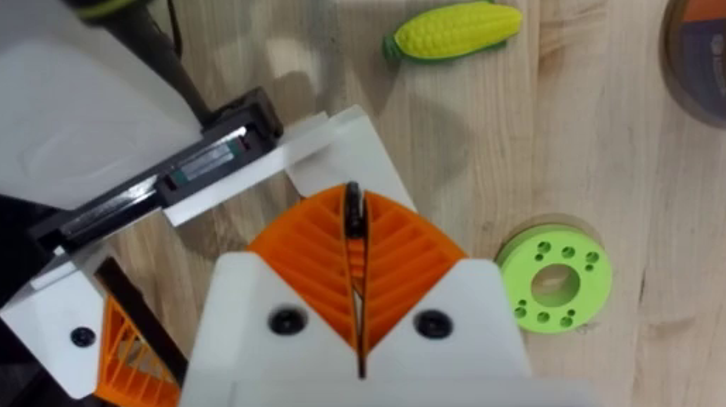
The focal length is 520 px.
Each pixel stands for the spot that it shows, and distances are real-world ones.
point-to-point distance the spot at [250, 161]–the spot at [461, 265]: 3.4 in
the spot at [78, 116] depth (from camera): 5.4 in
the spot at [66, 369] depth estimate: 8.7 in
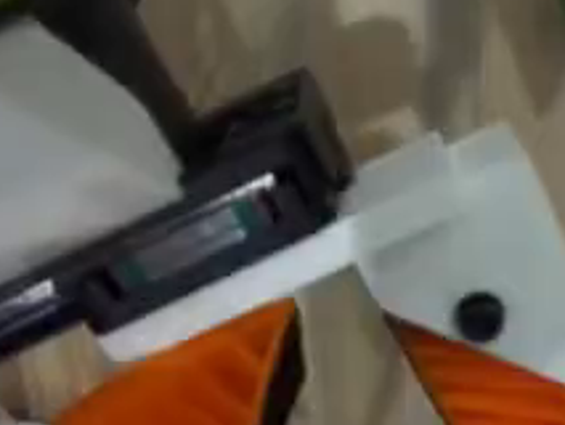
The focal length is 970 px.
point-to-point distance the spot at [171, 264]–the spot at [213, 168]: 0.7 in
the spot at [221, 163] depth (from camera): 6.9 in
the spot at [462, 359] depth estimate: 8.1 in
